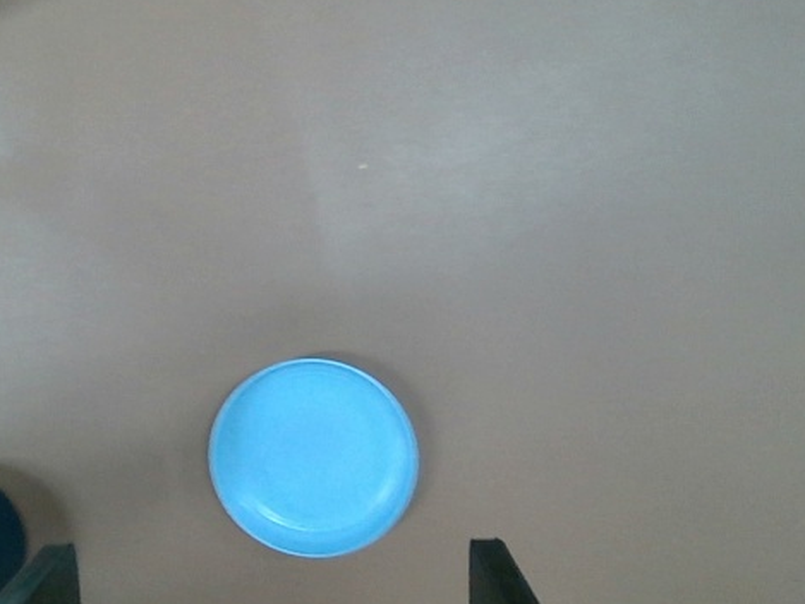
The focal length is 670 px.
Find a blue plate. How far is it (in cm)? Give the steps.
Position in the image: (311, 457)
Edge pixels: (210, 458), (417, 458)
Apparent span = 417 - 210 = 207 px
Physical span ≈ 20.1 cm
Distance = focal length · physical span / apparent span = 670 · 20.1 / 207 = 65.1 cm
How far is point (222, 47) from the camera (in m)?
0.625
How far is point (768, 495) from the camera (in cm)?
64.0
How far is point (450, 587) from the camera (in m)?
0.674
